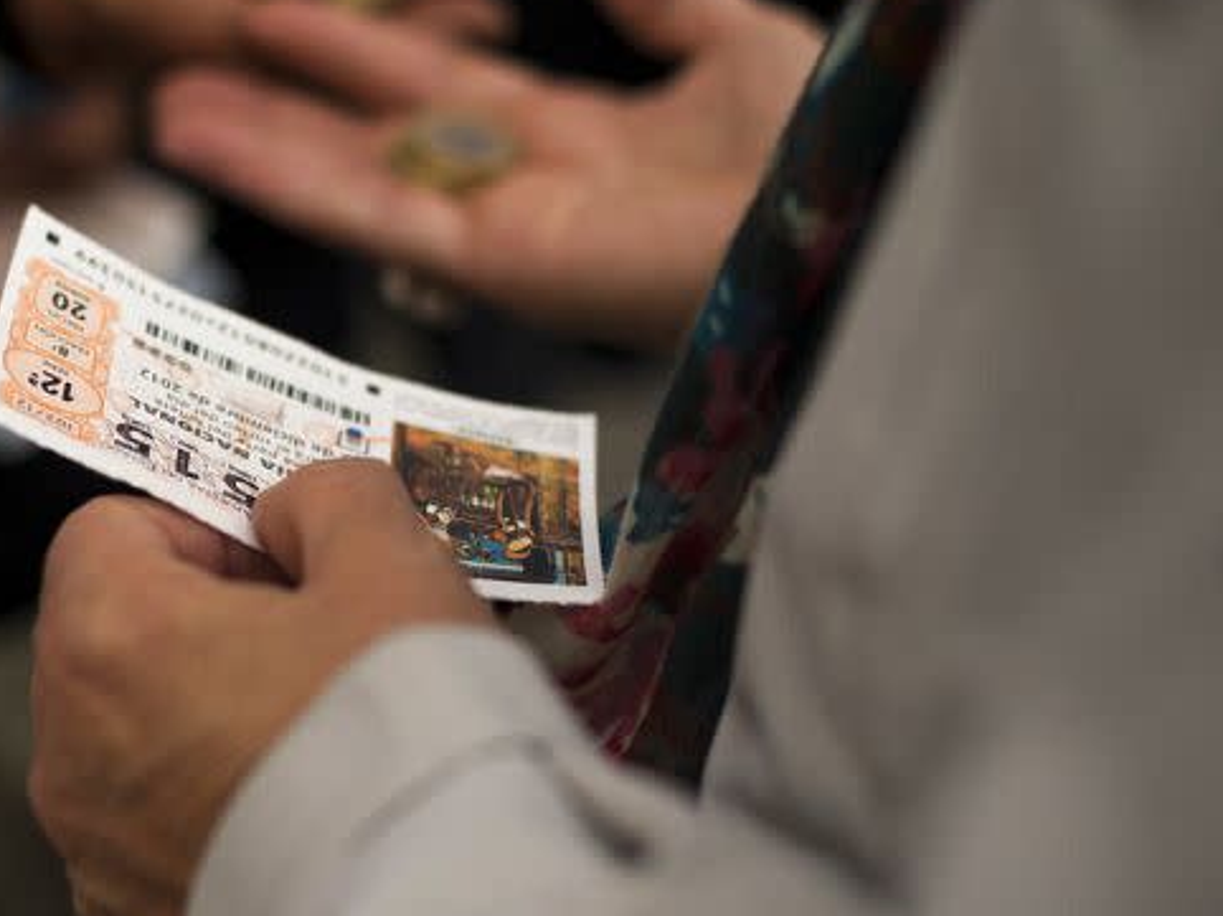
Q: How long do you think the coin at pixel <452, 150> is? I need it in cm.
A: approx. 2.5 cm
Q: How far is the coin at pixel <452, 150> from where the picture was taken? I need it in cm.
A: approx. 35.8 cm
